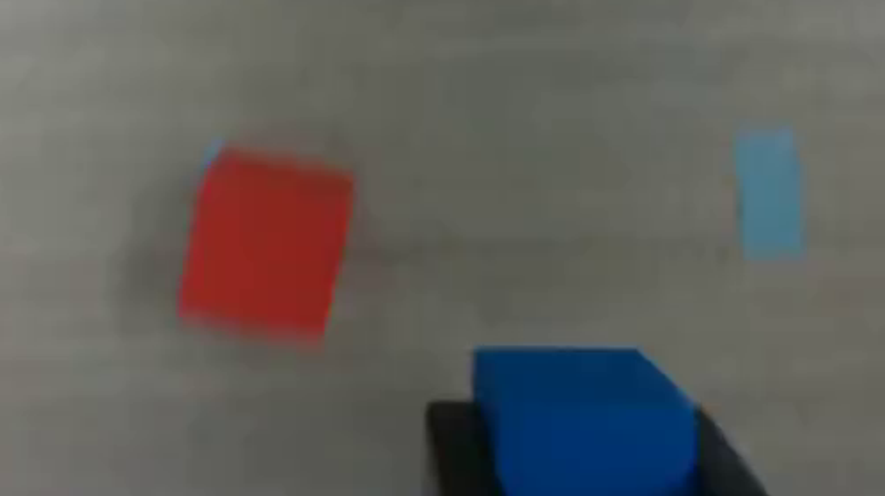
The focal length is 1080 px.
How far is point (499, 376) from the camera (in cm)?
14.7
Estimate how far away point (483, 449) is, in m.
0.142
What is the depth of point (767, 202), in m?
0.201
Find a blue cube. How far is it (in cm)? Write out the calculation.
Location: (591, 427)
Opposite edges: (490, 432), (696, 432)
Size in pixels = 696 - 490 = 206 px
Real size ≈ 2.5 cm
Distance from the camera = focal length × real size / size in pixels = 1080 × 2.5 / 206 = 13.1 cm
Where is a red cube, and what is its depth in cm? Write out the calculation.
Location: (272, 215)
Opposite edges: (248, 329), (283, 160)
Size in pixels = √((283 - 248)² + (329 - 160)²) = 173 px
Real size ≈ 3.1 cm
Distance from the camera = focal length × real size / size in pixels = 1080 × 3.1 / 173 = 19.4 cm
